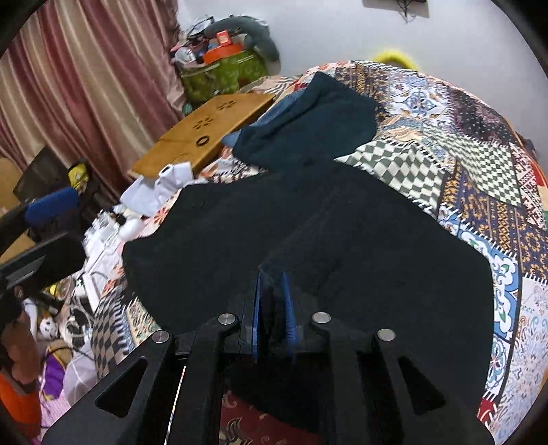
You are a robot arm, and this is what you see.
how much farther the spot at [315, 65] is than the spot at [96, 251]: 63 cm.
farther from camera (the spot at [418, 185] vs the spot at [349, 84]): The spot at [349, 84].
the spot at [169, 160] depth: 57 cm.
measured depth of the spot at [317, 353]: 6 cm.
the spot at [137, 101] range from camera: 114 cm.
